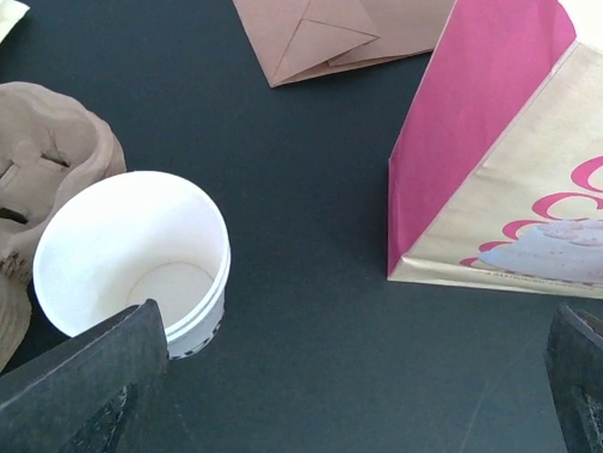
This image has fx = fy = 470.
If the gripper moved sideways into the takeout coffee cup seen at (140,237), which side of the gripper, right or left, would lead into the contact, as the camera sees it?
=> Left.
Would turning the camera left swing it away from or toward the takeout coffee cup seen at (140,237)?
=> Toward.
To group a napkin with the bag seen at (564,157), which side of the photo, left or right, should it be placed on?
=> Right.
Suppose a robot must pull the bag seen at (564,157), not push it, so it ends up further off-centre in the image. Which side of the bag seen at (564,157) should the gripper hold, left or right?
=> Right.
